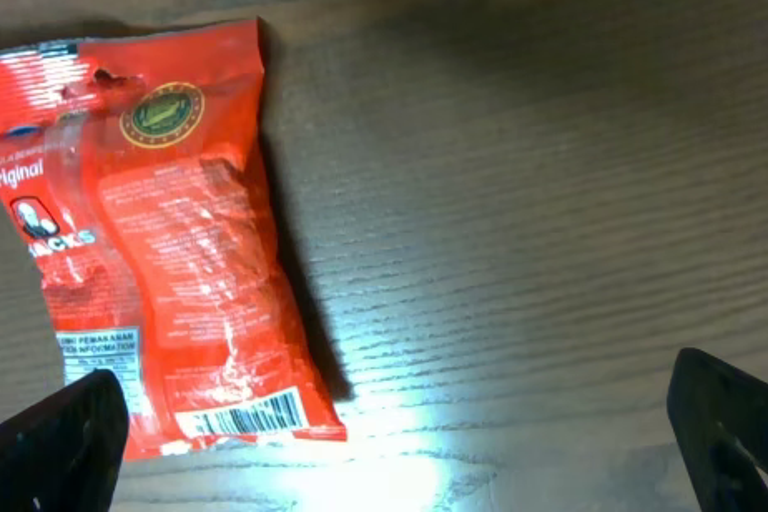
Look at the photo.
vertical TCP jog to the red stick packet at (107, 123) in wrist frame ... Up: 2.2 cm.
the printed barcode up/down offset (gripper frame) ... Down: 7.5 cm.
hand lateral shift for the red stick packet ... Left: 9.5 cm.
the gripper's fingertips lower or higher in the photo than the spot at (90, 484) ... Higher.
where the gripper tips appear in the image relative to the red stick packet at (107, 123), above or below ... Below.
